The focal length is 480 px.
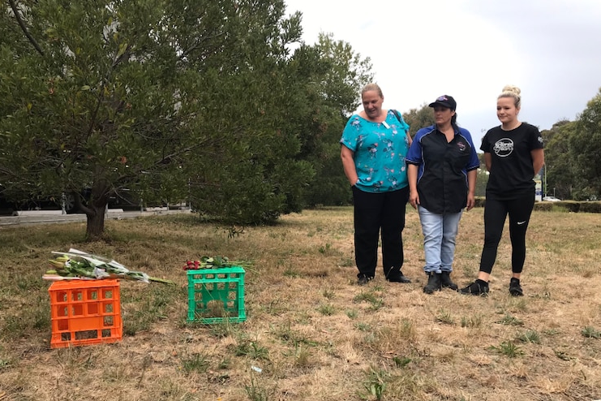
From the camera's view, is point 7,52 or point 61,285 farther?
point 7,52

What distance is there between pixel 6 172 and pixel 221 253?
2.88 metres

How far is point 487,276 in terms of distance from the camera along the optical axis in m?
4.26

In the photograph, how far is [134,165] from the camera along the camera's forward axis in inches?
204

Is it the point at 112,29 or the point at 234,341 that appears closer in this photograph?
the point at 234,341

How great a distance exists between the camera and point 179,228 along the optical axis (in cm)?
1096

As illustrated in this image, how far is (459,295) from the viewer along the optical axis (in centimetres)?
417

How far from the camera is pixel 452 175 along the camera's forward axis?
4367mm

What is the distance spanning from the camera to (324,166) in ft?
82.8

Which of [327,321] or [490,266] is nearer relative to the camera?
[327,321]

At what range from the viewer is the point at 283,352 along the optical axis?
272cm

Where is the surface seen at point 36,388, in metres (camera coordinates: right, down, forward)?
(-1.21, 0.86, 2.20)

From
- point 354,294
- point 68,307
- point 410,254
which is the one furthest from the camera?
point 410,254

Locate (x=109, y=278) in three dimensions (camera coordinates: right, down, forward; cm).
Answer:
(-124, 50, 312)

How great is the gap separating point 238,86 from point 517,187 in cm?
324

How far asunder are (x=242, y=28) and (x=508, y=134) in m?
4.05

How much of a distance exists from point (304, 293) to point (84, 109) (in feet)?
8.95

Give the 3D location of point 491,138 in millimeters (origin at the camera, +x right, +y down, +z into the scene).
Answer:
(1678, -548, 4318)

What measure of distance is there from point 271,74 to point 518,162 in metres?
3.38

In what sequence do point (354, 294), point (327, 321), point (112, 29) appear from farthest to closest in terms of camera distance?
1. point (112, 29)
2. point (354, 294)
3. point (327, 321)

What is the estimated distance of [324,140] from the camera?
81.5 ft

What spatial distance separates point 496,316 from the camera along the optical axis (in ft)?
11.7

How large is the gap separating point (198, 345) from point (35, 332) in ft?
3.52
